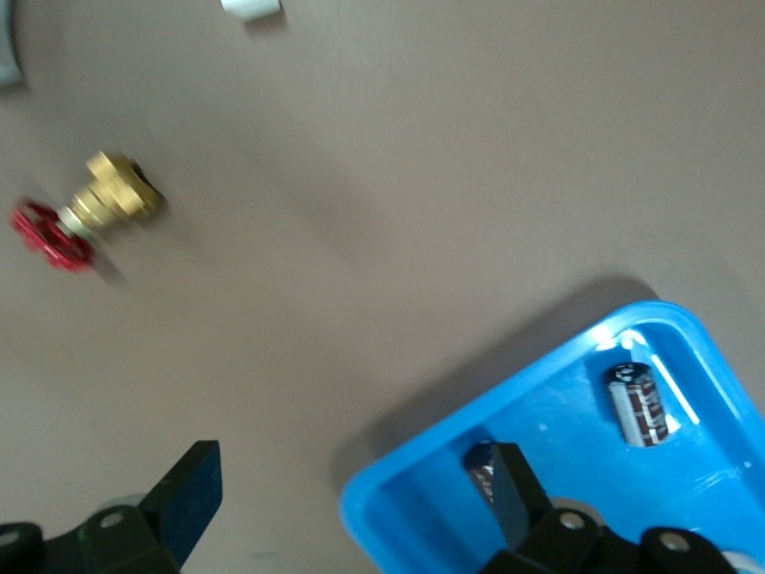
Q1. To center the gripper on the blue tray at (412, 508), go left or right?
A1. right

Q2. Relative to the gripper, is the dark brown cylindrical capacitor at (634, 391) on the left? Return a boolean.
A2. false

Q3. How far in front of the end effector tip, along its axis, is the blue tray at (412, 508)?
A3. approximately 6.7 inches

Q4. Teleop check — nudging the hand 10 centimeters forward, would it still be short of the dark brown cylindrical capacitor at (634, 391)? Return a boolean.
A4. true

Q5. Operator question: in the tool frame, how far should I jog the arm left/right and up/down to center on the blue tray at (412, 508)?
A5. right: 1.2 inches and down: 4.5 inches

